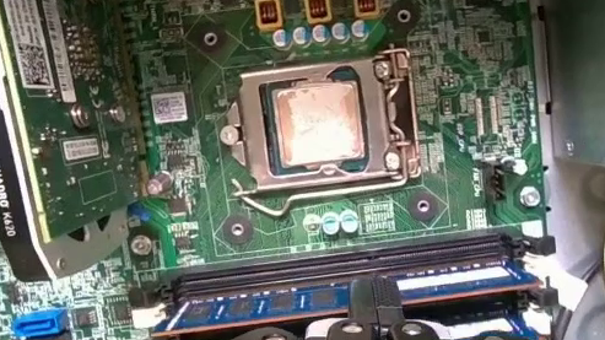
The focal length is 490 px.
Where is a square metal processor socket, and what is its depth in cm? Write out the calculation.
Location: (317, 113)
Endpoints: (277, 127), (360, 118)
Apparent size = √((360 − 277)² + (127 − 118)²) = 83 px
Real size ≈ 3.2 cm
Depth = focal length × real size / apparent size = 490 × 3.2 / 83 = 18.9 cm
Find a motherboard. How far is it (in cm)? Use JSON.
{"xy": [274, 58], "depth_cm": 18.6}
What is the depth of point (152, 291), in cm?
18.4
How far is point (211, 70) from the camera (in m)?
0.188
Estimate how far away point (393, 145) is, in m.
0.190
